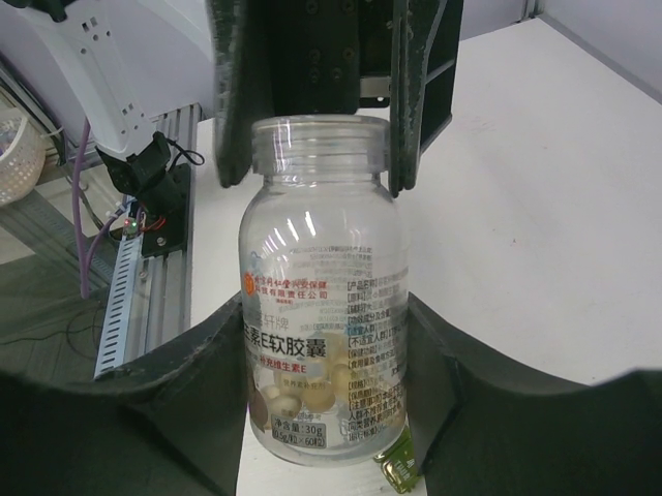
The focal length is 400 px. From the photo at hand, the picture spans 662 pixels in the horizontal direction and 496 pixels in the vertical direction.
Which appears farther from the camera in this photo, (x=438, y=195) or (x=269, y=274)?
(x=438, y=195)

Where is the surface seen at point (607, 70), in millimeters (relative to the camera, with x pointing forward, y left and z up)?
(643, -444, 291)

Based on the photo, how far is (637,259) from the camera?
1.421 feet

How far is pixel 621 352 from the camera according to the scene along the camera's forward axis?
0.38 meters

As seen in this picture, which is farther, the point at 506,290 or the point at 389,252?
the point at 506,290

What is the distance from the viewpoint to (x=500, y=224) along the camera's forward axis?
49.7cm

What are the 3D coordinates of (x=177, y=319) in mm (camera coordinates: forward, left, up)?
(515, 199, -88)

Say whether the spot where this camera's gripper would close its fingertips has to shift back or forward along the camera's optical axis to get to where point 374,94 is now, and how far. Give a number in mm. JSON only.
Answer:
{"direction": "forward", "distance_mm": 33}

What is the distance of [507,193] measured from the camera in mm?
525

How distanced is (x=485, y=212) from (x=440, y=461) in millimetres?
469

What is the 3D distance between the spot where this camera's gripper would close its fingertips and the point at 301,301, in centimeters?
4.9

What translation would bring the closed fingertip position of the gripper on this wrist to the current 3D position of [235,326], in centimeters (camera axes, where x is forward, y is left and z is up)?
(-3.9, 2.5, -0.3)

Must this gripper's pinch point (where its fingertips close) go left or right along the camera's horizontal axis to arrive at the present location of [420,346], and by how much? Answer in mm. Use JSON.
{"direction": "right", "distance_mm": 25}

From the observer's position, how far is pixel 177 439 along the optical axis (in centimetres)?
7.0

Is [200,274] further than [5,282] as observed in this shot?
No

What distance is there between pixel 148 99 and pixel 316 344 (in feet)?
2.90

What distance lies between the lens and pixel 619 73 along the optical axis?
641 mm

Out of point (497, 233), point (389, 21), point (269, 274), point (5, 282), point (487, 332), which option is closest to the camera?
point (269, 274)

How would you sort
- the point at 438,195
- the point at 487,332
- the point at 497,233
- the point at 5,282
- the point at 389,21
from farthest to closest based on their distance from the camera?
the point at 5,282 → the point at 438,195 → the point at 497,233 → the point at 487,332 → the point at 389,21

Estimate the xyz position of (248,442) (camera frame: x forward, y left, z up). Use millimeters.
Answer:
(400, 84, -192)

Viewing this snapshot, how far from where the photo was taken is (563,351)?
391mm

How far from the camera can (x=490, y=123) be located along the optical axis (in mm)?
616

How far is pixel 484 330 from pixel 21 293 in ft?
4.11

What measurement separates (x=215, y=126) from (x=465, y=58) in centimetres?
75.1

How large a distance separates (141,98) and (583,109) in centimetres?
80.8

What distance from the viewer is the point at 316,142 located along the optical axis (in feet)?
0.32

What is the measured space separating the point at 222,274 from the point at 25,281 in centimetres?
95.7
